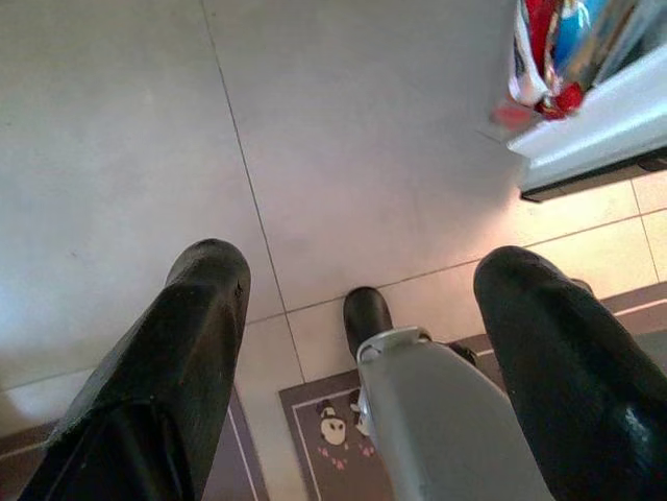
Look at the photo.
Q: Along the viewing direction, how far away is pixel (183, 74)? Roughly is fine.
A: 641 millimeters
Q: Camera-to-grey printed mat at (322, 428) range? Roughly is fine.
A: 652 millimeters
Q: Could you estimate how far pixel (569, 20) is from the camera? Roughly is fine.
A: 358 millimeters
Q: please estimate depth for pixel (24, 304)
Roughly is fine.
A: 632 millimeters
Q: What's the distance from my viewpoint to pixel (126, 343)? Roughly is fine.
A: 64 millimeters
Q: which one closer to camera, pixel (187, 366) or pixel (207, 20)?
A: pixel (187, 366)
